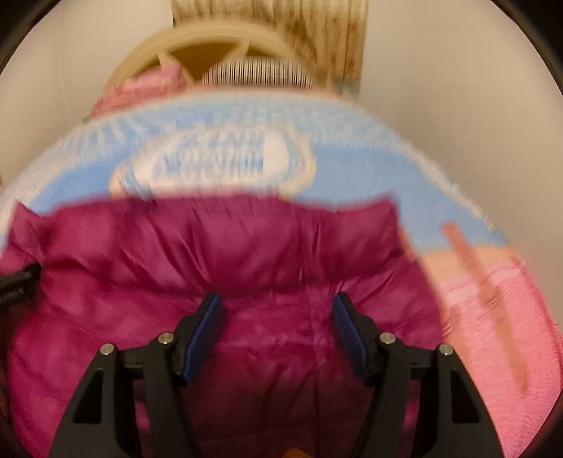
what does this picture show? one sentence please a gripper with two black fingers is held over a bunched-up dark magenta fabric item on a bed with a blue and pink cover.
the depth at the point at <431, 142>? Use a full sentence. Looking through the camera, the point at <431, 142> is about 43.2 inches away.
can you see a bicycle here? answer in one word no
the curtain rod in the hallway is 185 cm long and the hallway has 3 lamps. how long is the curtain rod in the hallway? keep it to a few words 185 cm long
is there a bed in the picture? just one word yes
